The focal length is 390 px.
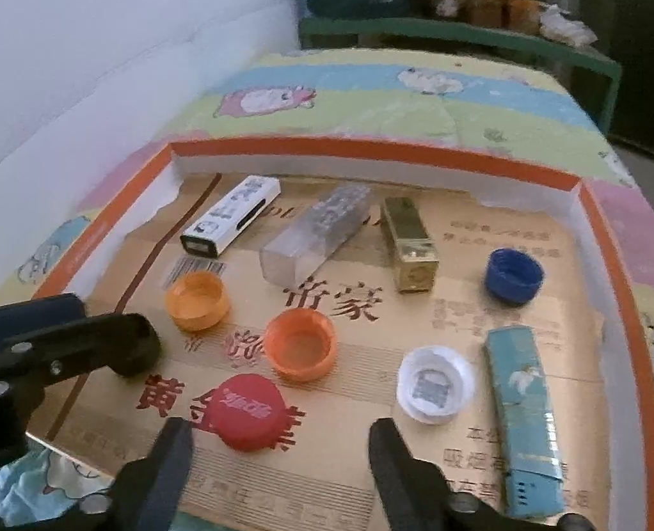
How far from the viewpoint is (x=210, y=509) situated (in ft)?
0.40

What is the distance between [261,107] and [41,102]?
0.23 meters

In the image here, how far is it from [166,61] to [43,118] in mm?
203

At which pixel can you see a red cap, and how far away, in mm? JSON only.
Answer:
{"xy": [244, 411], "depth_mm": 139}

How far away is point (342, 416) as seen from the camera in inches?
5.82

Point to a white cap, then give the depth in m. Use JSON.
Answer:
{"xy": [436, 385], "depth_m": 0.146}

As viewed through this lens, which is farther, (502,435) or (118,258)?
(118,258)

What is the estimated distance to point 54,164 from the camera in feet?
0.91

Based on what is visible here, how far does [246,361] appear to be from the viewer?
16.7 centimetres

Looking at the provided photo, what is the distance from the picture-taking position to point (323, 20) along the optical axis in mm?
844

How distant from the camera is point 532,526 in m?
0.06

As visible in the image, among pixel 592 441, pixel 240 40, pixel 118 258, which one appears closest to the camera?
pixel 592 441

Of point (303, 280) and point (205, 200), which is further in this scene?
point (205, 200)

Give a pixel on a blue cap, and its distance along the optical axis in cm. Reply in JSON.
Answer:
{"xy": [514, 276], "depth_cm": 18.4}

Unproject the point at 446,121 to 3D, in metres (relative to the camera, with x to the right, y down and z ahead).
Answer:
(0.117, -0.142, 0.354)

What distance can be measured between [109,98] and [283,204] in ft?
0.79

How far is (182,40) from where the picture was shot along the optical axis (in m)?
0.43

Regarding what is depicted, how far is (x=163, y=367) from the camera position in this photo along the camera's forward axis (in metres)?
0.17

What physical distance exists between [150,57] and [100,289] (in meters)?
0.32

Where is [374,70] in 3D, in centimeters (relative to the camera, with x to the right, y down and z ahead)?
(7.0, -27.0, 49.4)
